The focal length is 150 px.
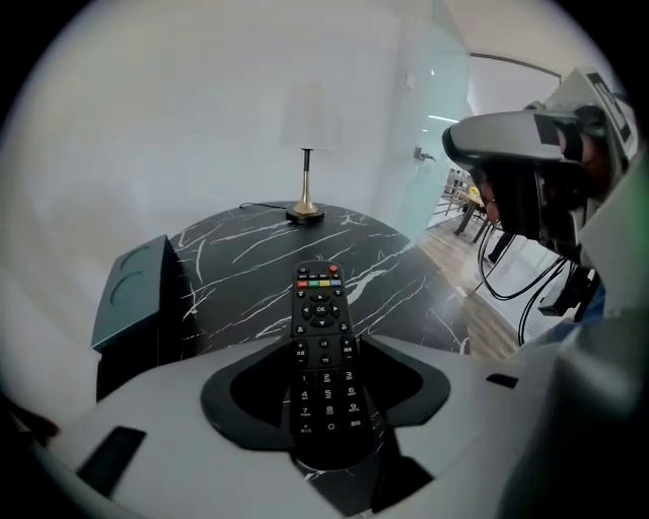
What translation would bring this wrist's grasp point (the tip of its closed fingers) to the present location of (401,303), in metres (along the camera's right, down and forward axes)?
(0.134, 0.030, 0.153)

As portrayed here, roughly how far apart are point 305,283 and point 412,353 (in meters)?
0.092

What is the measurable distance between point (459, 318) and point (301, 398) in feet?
1.073

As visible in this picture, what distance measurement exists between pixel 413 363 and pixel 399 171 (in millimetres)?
1094

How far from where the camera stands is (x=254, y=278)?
28.0 centimetres

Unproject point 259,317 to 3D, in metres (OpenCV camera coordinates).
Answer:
(-0.103, 0.092, 0.220)

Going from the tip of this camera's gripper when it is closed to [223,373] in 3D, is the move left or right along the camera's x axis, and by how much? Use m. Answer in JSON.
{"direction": "left", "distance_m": 0.054}

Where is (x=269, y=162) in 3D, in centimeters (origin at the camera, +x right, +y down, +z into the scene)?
(-20.9, -36.2, 50.0)

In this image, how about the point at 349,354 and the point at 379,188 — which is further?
the point at 379,188

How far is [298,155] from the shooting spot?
54.2cm

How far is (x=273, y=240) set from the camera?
0.381m

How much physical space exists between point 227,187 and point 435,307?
2.317 feet

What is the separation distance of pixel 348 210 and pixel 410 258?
0.309 meters

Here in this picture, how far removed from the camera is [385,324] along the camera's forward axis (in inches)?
9.01

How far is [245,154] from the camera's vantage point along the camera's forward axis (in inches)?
17.30

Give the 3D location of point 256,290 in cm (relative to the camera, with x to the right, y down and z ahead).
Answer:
(-12.4, 5.7, 25.9)

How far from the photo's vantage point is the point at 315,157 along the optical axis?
0.583 meters

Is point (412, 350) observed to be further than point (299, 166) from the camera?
No

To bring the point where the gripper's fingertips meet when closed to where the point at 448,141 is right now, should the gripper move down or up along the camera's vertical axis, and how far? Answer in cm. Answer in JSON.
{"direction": "up", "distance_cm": 13.3}

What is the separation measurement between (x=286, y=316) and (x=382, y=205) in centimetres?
98.3

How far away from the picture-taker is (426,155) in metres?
0.756

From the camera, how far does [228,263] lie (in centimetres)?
30.5

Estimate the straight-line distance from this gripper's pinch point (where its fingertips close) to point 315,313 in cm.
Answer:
1.9

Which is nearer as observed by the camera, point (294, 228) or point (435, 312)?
point (435, 312)

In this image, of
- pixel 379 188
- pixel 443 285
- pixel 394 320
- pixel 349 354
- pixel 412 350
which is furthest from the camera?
pixel 379 188

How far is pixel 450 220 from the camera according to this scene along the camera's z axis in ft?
8.663

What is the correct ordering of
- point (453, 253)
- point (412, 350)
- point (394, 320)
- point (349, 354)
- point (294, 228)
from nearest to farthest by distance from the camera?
point (412, 350) → point (349, 354) → point (394, 320) → point (294, 228) → point (453, 253)
